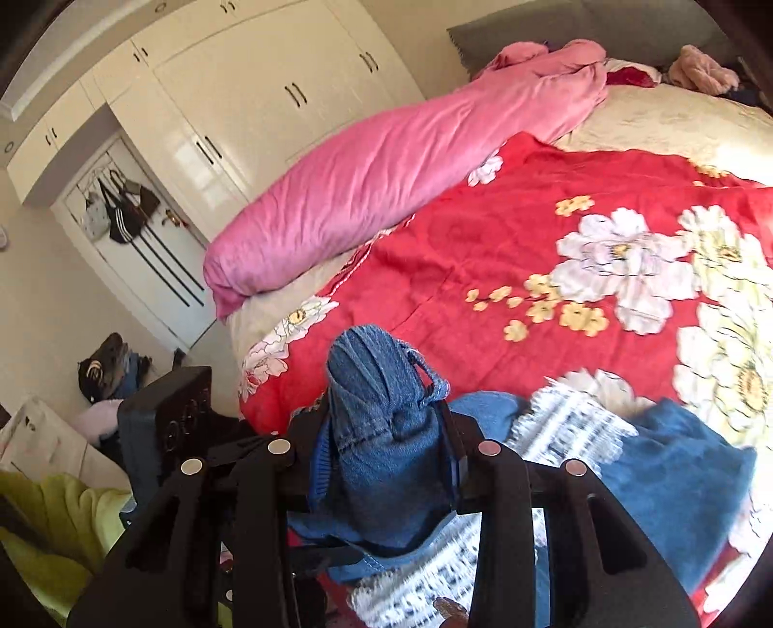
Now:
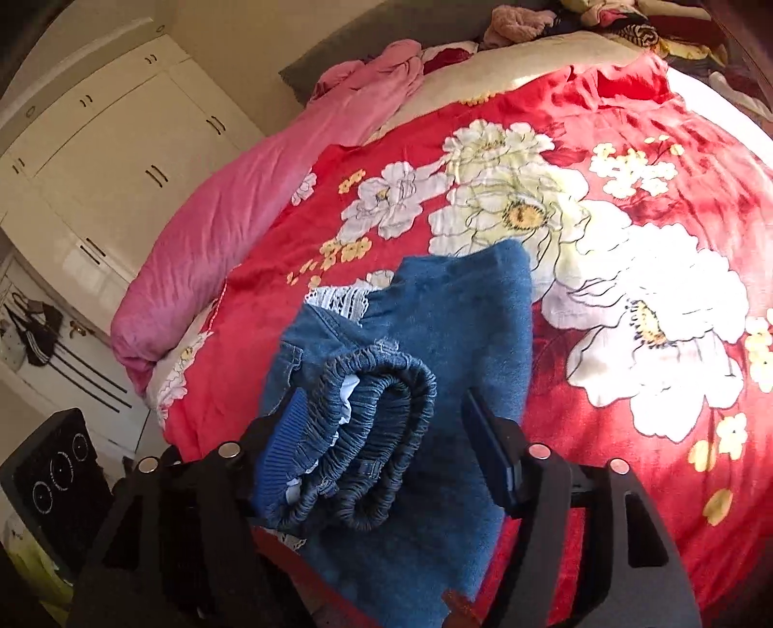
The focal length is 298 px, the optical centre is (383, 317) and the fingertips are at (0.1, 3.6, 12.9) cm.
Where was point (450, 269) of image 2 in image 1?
[705, 452]
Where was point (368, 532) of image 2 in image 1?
out of view
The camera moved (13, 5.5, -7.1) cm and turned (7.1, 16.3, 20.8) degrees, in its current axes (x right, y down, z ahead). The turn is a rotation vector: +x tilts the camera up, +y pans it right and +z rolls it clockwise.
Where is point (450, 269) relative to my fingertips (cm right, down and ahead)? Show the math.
In image 1: (705, 452)
Lens distortion: too large to triangulate
Depth by eye ≈ 18.9 cm
Right of the camera = (x - centre x) · depth / focal length = (450 - 383) · 18.9 / 298 = 4.2 cm
Down from the camera = (y - centre y) · depth / focal length = (269 - 317) · 18.9 / 298 = -3.0 cm
Offset = (right, down, depth) - fingertips = (4.2, -3.0, 18.9) - (0.1, 3.6, 12.9) = (4.1, -6.6, 6.0) cm
Between the fingers? no
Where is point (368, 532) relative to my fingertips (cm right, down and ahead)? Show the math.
In image 1: out of view, so can't triangulate
Depth by eye ≈ 13.5 cm
Right of the camera ≈ -0.8 cm
Down from the camera ≈ 12.0 cm
Offset = (right, down, depth) - fingertips = (-0.8, 12.0, 13.5) - (0.1, 3.6, 12.9) = (-0.9, 8.4, 0.6) cm
Between the fingers? no
